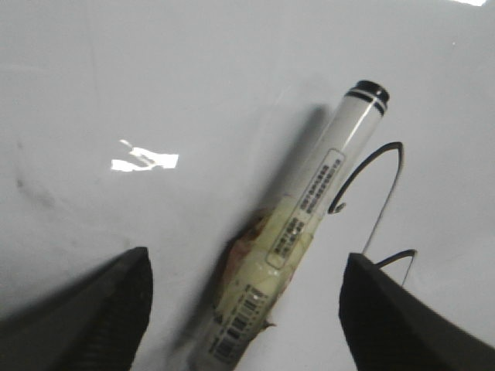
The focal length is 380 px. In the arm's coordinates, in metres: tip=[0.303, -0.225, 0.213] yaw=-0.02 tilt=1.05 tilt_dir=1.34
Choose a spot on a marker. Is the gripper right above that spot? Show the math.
Marker: pixel (318, 192)
Where the gripper would land: (244, 280)
Error right in the image ≈ 0.017 m
Error up in the image ≈ 0.023 m
Image right, in the arm's axes = (cos(yaw), sin(yaw)) = (cos(-0.02), sin(-0.02)) = (1.000, -0.020)
Image up, in the arm's axes = (-sin(yaw), cos(yaw)) = (0.020, 1.000)
Move = error right * image right + error up * image up = 0.017 * (1.000, -0.020) + 0.023 * (0.020, 1.000) = (0.017, 0.023) m
New position = tip + move = (0.303, -0.225) + (0.017, 0.023) = (0.320, -0.202) m
Distance to move = sqrt(0.017^2 + 0.023^2) = 0.029 m
Lined up (within 0.02 m)? 0.029 >= 0.02, so no
